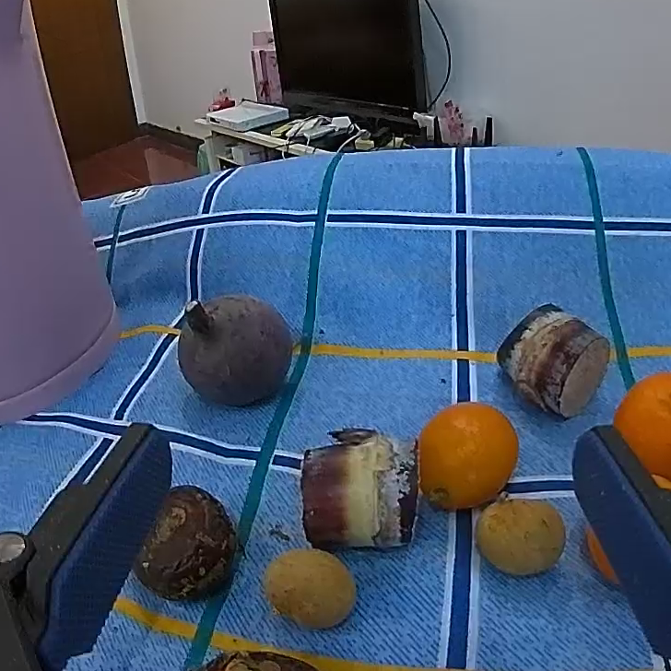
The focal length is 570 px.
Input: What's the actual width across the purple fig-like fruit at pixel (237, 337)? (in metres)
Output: About 0.049 m.
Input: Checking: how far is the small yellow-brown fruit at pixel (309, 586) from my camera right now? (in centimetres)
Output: Estimated at 14.6 cm.
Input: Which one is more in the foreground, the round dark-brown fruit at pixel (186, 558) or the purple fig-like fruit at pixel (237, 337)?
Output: the round dark-brown fruit
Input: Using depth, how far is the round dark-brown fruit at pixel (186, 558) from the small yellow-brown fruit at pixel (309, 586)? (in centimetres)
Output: Just about 4.0 cm.
